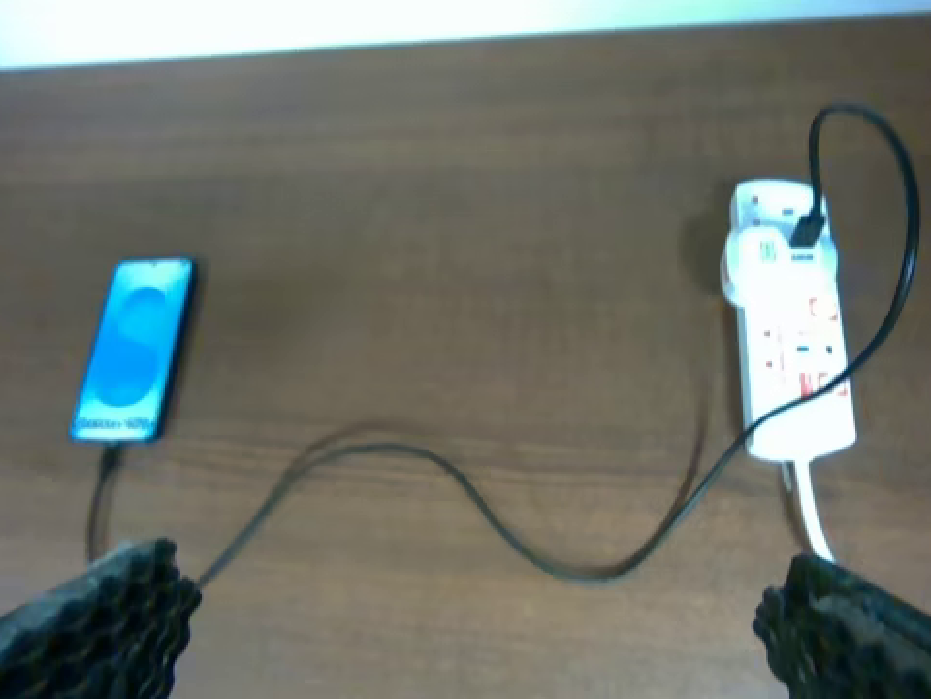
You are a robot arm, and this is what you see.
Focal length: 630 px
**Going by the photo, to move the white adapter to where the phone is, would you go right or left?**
left

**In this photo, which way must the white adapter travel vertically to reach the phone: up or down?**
down

